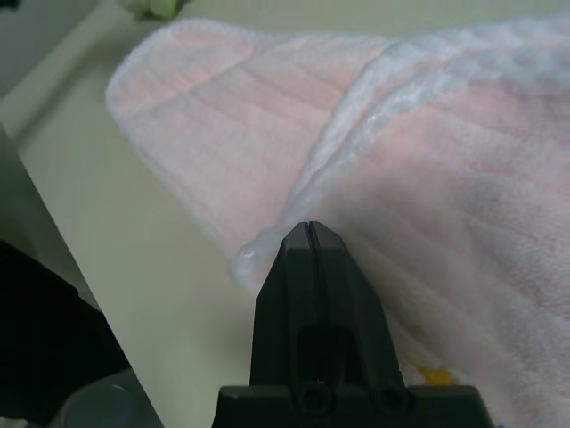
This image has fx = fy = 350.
* **camera-nearest of the point at (196, 144) and the point at (428, 128):** the point at (428, 128)
* **the point at (114, 66) depth estimate:** 36.2 cm
* **depth at the point at (247, 129):** 19.0 cm
